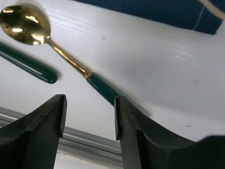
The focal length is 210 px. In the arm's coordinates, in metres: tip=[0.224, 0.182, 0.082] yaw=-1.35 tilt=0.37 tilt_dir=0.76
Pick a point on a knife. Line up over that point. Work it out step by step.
Knife: pixel (18, 61)
Where the gripper would land: (106, 55)
Error right in the image: about -0.093 m
Error up in the image: about -0.012 m
Image right, in the arm's axes = (cos(yaw), sin(yaw)) = (cos(-1.35), sin(-1.35)) = (0.219, -0.976)
Image up, in the arm's axes = (-sin(yaw), cos(yaw)) = (0.976, 0.219)
Move = error right * image right + error up * image up = -0.093 * (0.219, -0.976) + (-0.012) * (0.976, 0.219) = (-0.032, 0.088) m
Goal = tip + move = (0.224, 0.182) + (-0.032, 0.088) = (0.192, 0.270) m
Distance to move = sqrt((-0.032)^2 + 0.088^2) = 0.094 m
Lined up already (within 0.02 m)? 0.094 >= 0.02, so no
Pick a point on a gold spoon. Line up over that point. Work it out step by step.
Gold spoon: pixel (23, 25)
Where the gripper would land: (106, 55)
Error right in the image: about -0.076 m
Error up in the image: about 0.029 m
Image right, in the arm's axes = (cos(yaw), sin(yaw)) = (cos(-1.35), sin(-1.35)) = (0.219, -0.976)
Image up, in the arm's axes = (-sin(yaw), cos(yaw)) = (0.976, 0.219)
Move = error right * image right + error up * image up = -0.076 * (0.219, -0.976) + 0.029 * (0.976, 0.219) = (0.012, 0.081) m
Goal = tip + move = (0.224, 0.182) + (0.012, 0.081) = (0.236, 0.263) m
Distance to move = sqrt(0.012^2 + 0.081^2) = 0.082 m
Lined up already (within 0.02 m)? 0.082 >= 0.02, so no
